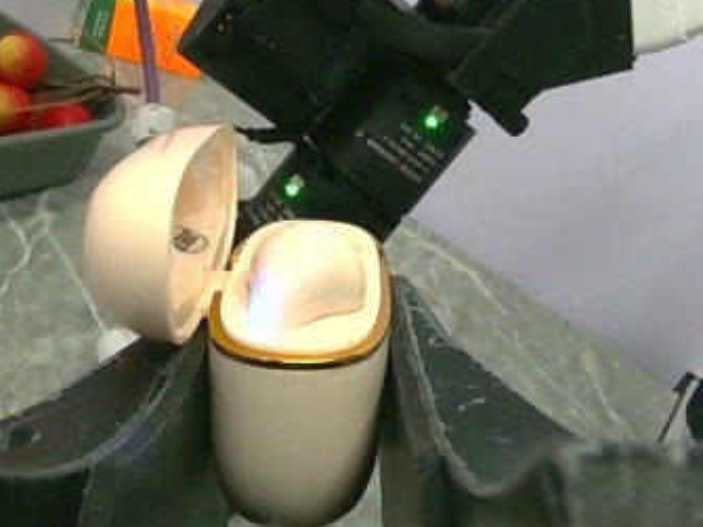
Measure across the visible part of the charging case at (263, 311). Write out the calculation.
Physical size ≈ 5.0 cm
Edges: (150, 140), (370, 473)
Size in the image = √((370 - 150)² + (473 - 140)²) = 399 px
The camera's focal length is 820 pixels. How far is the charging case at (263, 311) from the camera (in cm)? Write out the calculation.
Distance = focal length × physical size / size in the image = 820 × 5.0 / 399 = 10.3 cm
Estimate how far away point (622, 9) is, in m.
0.299
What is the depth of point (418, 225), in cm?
84.1
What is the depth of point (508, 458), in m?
0.072
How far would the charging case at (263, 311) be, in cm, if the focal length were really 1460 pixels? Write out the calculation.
Distance = focal length × physical size / size in the image = 1460 × 5.0 / 399 = 18.3 cm
